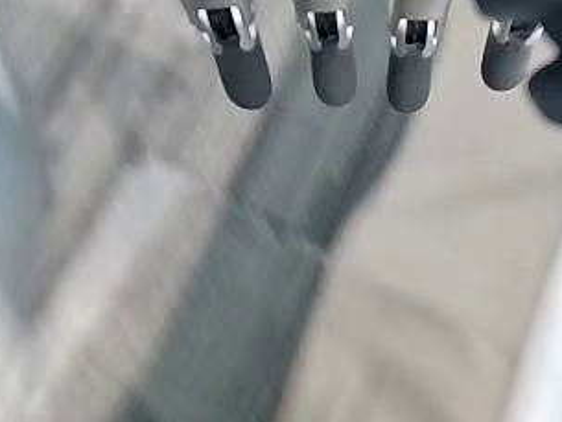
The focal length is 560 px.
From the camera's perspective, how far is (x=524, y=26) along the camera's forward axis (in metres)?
0.129

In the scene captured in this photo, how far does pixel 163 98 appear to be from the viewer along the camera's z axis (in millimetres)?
598

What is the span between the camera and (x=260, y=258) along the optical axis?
0.577m

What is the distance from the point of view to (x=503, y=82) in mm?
156

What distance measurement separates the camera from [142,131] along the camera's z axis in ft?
1.921

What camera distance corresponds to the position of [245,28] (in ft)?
0.466

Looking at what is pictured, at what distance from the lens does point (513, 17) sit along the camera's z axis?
0.206 feet

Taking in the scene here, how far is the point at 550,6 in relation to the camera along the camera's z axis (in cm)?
5.6
